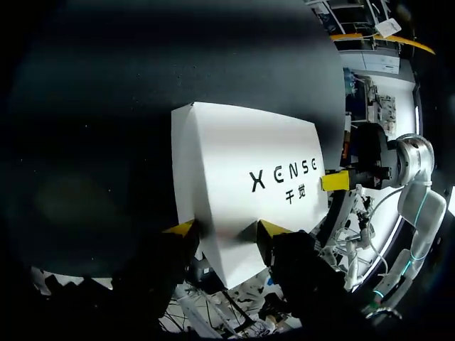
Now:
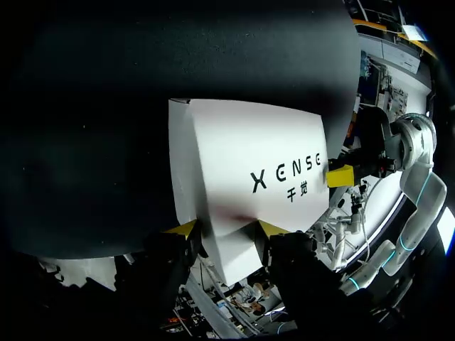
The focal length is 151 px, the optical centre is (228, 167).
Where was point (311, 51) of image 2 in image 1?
[294, 68]
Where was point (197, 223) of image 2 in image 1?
[195, 223]
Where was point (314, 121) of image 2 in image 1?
[308, 128]
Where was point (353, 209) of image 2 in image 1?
[361, 225]
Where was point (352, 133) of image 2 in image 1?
[349, 153]
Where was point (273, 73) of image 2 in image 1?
[262, 89]
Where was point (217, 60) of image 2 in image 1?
[210, 76]
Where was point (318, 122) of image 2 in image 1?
[312, 129]
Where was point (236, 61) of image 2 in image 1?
[227, 78]
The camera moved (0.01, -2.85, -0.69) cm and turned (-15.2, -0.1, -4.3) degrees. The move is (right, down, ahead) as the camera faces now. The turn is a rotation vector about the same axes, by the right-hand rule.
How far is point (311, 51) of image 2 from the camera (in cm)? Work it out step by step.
Same point in image 1: (294, 68)
Lens distortion: too large to triangulate
Depth by eye: about 16.4 cm
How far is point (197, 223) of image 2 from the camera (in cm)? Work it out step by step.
Same point in image 1: (195, 223)
Lens distortion: too large to triangulate
Depth by eye: about 9.9 cm
